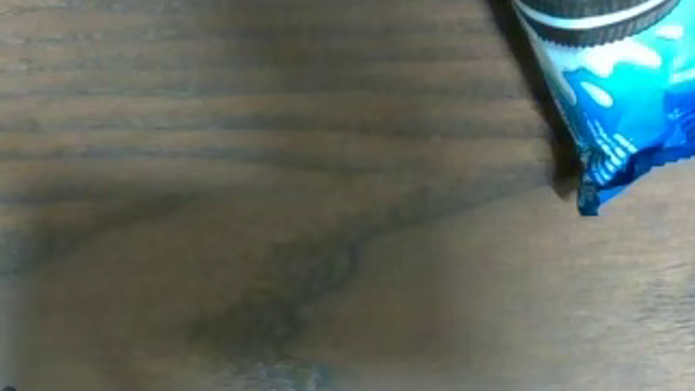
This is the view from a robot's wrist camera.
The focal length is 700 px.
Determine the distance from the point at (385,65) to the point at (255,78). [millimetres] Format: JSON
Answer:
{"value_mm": 31}
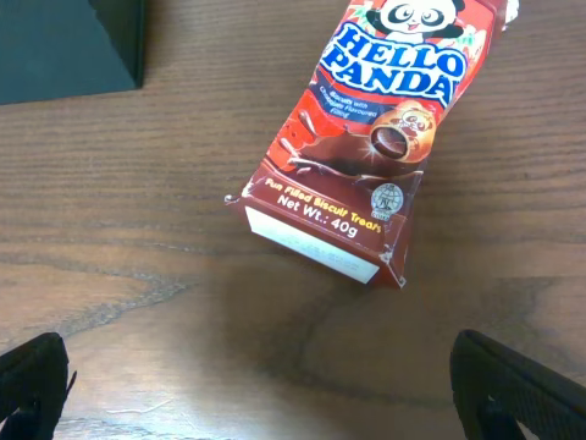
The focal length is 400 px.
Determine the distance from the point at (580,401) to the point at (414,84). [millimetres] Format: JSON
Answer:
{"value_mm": 119}
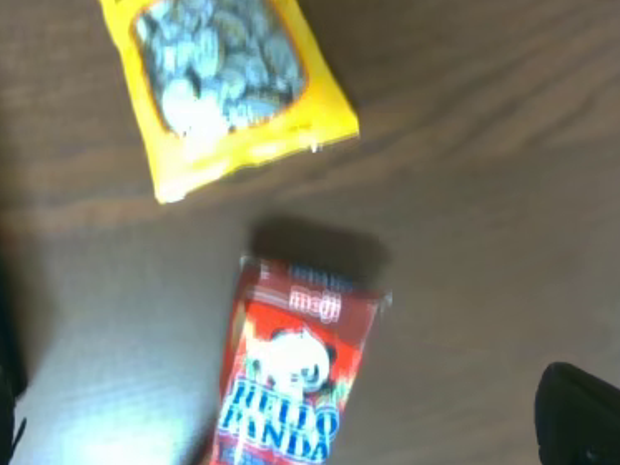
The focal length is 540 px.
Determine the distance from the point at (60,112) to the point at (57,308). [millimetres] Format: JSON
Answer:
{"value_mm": 106}
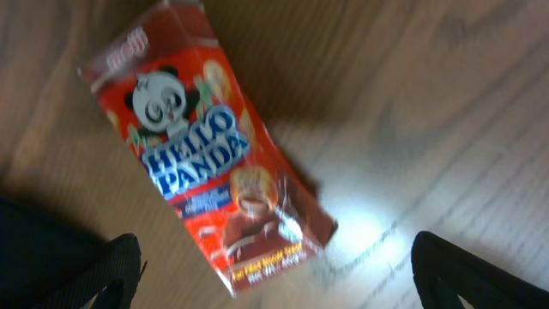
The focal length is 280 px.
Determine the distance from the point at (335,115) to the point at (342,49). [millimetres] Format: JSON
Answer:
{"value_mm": 39}
